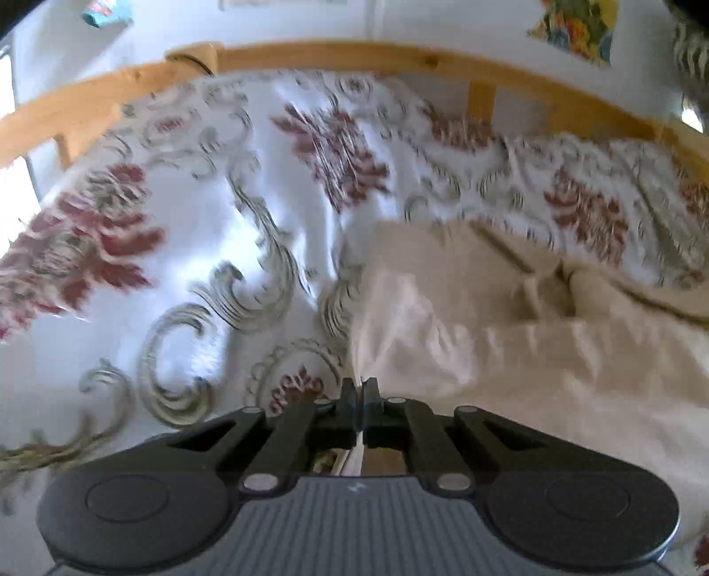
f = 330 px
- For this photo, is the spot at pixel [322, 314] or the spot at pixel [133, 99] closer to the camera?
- The spot at pixel [322, 314]
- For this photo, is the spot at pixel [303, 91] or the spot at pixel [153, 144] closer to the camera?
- The spot at pixel [153, 144]
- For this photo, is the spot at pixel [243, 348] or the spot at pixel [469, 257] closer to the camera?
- The spot at pixel [243, 348]
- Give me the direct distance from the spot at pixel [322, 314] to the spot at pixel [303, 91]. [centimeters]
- About 31.6 centimetres
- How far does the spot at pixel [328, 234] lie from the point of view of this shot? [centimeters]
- About 27.6 centimetres
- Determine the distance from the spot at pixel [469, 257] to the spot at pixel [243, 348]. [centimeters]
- About 20.3 centimetres
